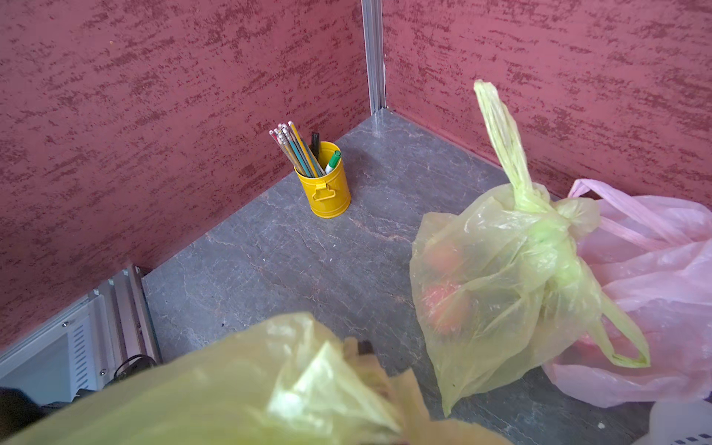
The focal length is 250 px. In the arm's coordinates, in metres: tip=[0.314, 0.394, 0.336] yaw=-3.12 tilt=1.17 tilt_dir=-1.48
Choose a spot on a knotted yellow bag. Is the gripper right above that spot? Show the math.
Knotted yellow bag: at (501, 288)
Spot straight below the gripper: (392, 420)
Offset right in the picture ≈ 0.131 m
Offset up in the picture ≈ 0.094 m
Picture right, in the arm's axes = (cos(yaw), sin(yaw)) = (cos(-3.12), sin(-3.12)) = (-1.000, -0.022)
Picture up, in the arm's axes = (-sin(yaw), cos(yaw)) = (0.022, -1.000)
Move = offset right × picture right + offset up × picture up = 0.131 × (-1.000, -0.022) + 0.094 × (0.022, -1.000) = (-0.129, -0.097) m
New position = tip + move = (0.314, 0.394) + (-0.129, -0.097) = (0.185, 0.297) m
Distance to move = √((-0.129)² + (-0.097)²) = 0.161 m
Lined up (within 0.02 m)? 0.161 ≥ 0.02, so no
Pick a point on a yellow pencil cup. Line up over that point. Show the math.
Yellow pencil cup: at (325, 184)
Spot straight below the gripper: (392, 420)
Offset right in the picture ≈ -0.083 m
Offset up in the picture ≈ 0.310 m
Picture right, in the arm's axes = (cos(yaw), sin(yaw)) = (cos(-3.12), sin(-3.12)) = (-1.000, -0.022)
Picture up, in the arm's axes = (-sin(yaw), cos(yaw)) = (0.022, -1.000)
Move = offset right × picture right + offset up × picture up = -0.083 × (-1.000, -0.022) + 0.310 × (0.022, -1.000) = (0.090, -0.308) m
New position = tip + move = (0.314, 0.394) + (0.090, -0.308) = (0.404, 0.086) m
Distance to move = √(0.090² + (-0.308)²) = 0.321 m
Lined up before moving (within 0.02 m)? 0.321 ≥ 0.02, so no
